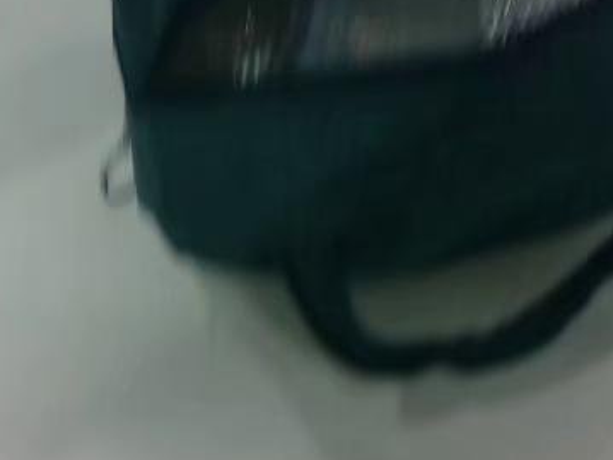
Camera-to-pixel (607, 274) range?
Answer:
Maybe 0.458 m.
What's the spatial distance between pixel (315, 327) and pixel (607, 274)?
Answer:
Roughly 0.130 m.
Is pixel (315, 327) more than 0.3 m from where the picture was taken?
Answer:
yes
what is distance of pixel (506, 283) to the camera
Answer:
Estimated at 0.468 m.
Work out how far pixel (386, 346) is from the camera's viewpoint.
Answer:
Its depth is about 0.445 m.
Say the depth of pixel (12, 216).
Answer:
Around 0.503 m.
